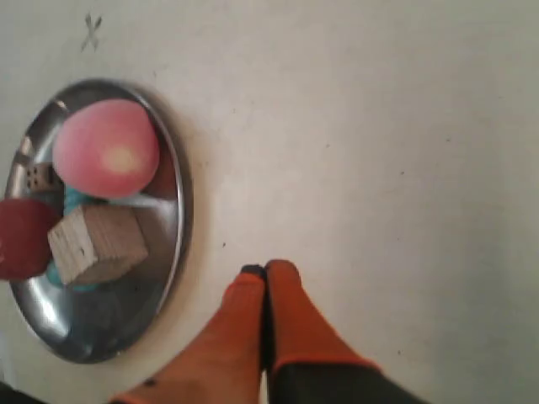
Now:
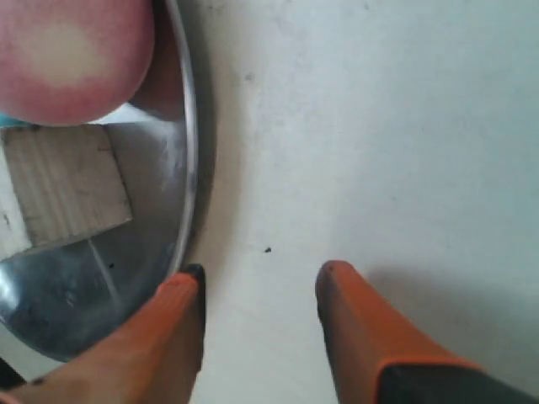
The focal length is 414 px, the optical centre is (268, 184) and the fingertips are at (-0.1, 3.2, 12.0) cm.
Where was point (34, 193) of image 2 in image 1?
[97, 235]
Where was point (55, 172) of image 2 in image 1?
[107, 226]
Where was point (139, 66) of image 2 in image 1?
[152, 166]
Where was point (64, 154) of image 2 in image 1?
[111, 218]
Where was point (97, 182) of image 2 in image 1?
[128, 232]
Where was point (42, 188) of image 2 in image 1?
[101, 233]
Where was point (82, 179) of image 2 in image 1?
[121, 230]
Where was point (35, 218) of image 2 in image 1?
[99, 247]
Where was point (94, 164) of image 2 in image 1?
[127, 223]
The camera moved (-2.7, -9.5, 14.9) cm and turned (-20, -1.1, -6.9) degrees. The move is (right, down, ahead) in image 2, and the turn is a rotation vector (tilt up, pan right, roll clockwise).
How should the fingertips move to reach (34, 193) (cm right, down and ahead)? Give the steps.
Match in image 1: (97, 235)
Lens distortion: small
Without the rotation = (97, 235) rotated by (20, 1.1, 6.9) degrees = (106, 68)
Parallax in y = 68 - 193 = -125 px
Pixels from centre = 68 - 184 = -116 px
Depth = (focal length * move down - pixels from centre * move ahead) / parallax = (414 * (-9.5) - (-116) * 14.9) / (-125) = (-3933 - (-1728.4)) / (-125) = -2204.6 / (-125) = 17.6 cm
Right of the camera = (x - centre x) * depth / focal length = (34 - 268) * 17.6 / 414 = -9.9 cm
Down from the camera = (y - centre y) * depth / focal length = (193 - 184) * 17.6 / 414 = 0.4 cm
Offset = (right, down, depth) - fingertips = (-9.9, 0.4, 17.6) - (-0.1, 3.2, 12.0) = (-9.8, -2.8, 5.6) cm
Between the fingers? no
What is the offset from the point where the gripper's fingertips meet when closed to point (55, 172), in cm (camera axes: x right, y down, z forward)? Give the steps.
Match in image 1: (107, 226)
Lens distortion: small
Without the rotation = (107, 226) rotated by (20, 1.1, 6.9) degrees = (116, 60)
Parallax in y = 60 - 172 = -112 px
Pixels from centre = 60 - 184 = -124 px
Depth = (focal length * move down - pixels from centre * move ahead) / parallax = (414 * (-9.5) - (-124) * 14.9) / (-112) = (-3933 - (-1847.6)) / (-112) = -2085.4 / (-112) = 18.6 cm
Right of the camera = (x - centre x) * depth / focal length = (55 - 268) * 18.6 / 414 = -9.6 cm
Down from the camera = (y - centre y) * depth / focal length = (172 - 184) * 18.6 / 414 = -0.5 cm
Offset = (right, down, depth) - fingertips = (-9.6, -0.5, 18.6) - (-0.1, 3.2, 12.0) = (-9.5, -3.7, 6.6) cm
Between the fingers? no
